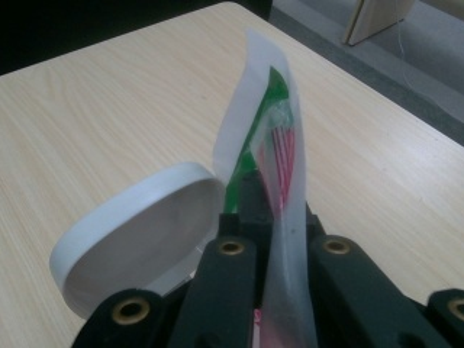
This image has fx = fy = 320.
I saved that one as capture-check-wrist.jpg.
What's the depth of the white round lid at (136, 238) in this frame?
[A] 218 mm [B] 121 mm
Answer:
B
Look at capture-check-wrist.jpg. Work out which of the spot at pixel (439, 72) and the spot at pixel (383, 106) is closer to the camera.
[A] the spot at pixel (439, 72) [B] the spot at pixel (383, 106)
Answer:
B
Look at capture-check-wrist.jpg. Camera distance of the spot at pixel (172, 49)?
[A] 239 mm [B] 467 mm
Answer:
B
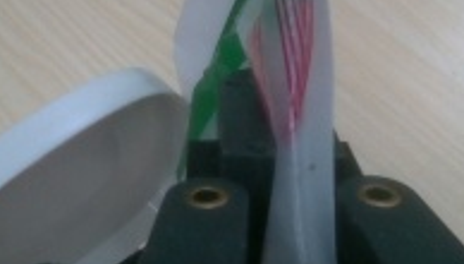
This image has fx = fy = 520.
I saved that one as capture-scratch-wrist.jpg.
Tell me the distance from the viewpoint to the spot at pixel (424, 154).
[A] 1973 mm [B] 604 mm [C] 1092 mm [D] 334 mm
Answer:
D
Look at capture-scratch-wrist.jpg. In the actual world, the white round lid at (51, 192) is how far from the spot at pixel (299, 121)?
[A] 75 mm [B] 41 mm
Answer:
A
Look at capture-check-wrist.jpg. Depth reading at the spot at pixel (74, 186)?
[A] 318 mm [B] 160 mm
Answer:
A
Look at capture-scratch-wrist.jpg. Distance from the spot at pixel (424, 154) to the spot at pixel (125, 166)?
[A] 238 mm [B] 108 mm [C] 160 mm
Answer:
A
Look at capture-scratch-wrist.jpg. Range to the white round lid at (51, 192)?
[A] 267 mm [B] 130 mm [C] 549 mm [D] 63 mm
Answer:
B
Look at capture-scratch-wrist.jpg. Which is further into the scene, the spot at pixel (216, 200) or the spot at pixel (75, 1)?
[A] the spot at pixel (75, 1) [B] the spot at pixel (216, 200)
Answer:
A
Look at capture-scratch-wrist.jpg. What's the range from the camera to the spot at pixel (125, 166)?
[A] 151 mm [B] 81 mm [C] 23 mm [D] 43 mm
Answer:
A
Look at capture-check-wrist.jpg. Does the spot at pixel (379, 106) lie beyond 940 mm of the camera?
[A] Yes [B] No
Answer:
B
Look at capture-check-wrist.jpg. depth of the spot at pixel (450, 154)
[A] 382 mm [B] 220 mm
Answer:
A
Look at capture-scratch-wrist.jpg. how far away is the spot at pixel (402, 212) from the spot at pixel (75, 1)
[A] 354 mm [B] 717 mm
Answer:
A
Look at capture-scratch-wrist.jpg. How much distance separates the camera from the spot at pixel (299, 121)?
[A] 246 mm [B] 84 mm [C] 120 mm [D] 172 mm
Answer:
B
